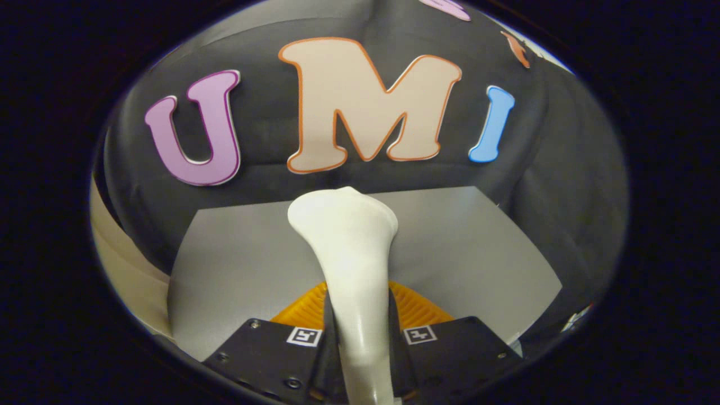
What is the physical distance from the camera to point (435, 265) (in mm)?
181

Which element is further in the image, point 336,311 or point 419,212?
point 419,212

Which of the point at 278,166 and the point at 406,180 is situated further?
the point at 406,180

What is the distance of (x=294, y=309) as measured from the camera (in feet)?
0.30

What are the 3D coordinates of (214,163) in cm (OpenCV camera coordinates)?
(-33.4, -11.8, 29.2)

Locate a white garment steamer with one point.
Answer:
(351, 247)

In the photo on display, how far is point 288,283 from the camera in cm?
15.2

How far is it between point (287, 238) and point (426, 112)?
0.39 metres

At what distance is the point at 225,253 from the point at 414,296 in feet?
0.68

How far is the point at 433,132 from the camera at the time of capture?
387mm

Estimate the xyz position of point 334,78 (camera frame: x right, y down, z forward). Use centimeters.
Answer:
(-5.4, -26.5, 23.9)

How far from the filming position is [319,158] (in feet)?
1.21

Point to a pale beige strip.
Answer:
[121, 264]

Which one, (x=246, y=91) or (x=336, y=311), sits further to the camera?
(x=246, y=91)

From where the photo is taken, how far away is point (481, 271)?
173 millimetres

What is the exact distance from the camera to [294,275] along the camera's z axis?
161 mm

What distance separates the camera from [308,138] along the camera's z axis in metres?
0.32

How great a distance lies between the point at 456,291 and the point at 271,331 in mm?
169

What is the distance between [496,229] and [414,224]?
14.4cm
